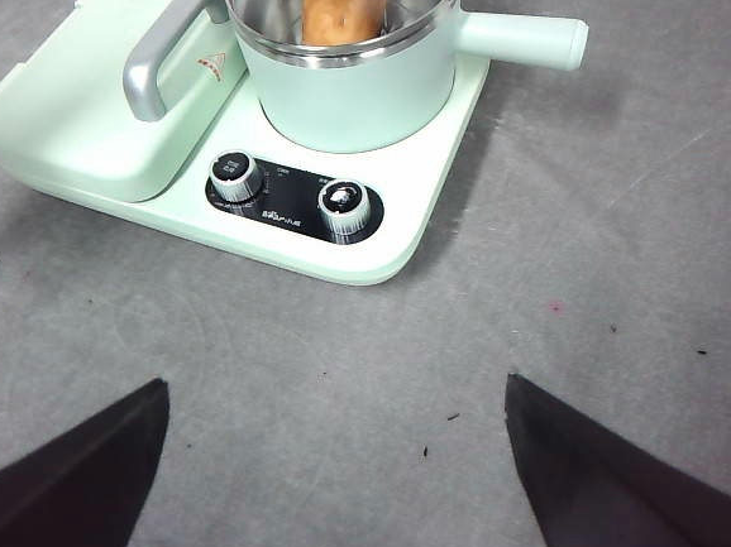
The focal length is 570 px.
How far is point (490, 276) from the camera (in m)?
0.412
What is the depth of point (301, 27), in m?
0.412
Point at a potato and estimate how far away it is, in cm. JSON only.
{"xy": [333, 9], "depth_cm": 38.0}
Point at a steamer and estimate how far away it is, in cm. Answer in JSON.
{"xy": [352, 91], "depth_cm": 36.4}
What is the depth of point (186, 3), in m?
0.419
